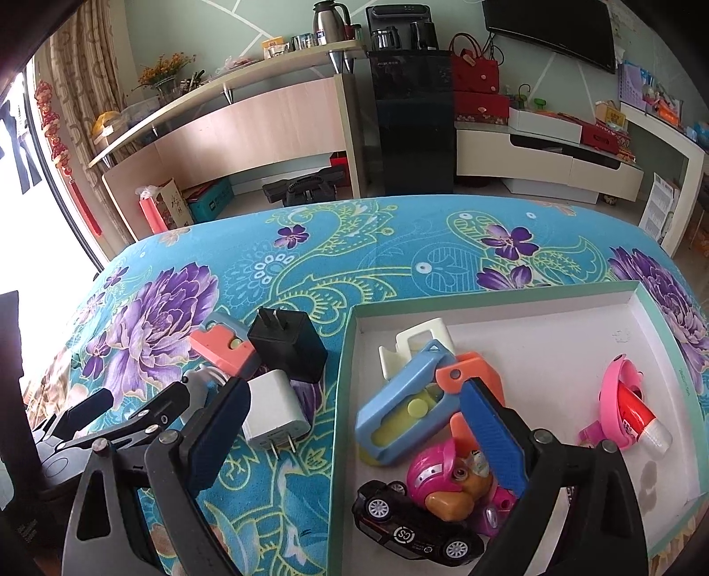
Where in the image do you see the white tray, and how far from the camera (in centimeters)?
[554, 350], 16.4 centimeters

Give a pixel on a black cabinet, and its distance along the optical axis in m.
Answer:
[414, 124], 0.921 m

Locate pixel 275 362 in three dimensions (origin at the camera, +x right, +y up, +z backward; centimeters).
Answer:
(-5.5, -4.1, -18.4)

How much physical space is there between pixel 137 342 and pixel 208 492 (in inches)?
7.91

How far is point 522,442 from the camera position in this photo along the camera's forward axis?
64 mm

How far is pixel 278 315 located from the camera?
17.3 cm

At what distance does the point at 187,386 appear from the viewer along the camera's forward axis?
16.6cm

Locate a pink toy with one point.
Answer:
(610, 406)

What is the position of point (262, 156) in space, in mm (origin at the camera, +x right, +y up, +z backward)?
(-481, 790, -1231)

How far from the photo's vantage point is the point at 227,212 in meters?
1.427

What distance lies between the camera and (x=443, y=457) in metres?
0.107

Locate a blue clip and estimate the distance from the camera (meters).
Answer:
[399,399], 0.130 meters

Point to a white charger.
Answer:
(273, 412)

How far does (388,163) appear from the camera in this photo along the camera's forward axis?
1.073 meters

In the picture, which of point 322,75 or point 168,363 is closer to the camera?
point 168,363

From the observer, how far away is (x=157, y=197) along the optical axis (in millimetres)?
1006

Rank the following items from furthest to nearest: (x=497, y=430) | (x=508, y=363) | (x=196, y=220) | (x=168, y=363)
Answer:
(x=196, y=220)
(x=168, y=363)
(x=508, y=363)
(x=497, y=430)

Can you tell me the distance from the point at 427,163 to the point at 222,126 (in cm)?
105.7

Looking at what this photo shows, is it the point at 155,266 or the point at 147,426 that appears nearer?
the point at 147,426

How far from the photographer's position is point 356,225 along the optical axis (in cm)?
30.1

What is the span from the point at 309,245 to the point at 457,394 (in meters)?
0.223

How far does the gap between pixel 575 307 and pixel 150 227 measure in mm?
1695

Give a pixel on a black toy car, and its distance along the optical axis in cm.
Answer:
(412, 527), 9.2 cm
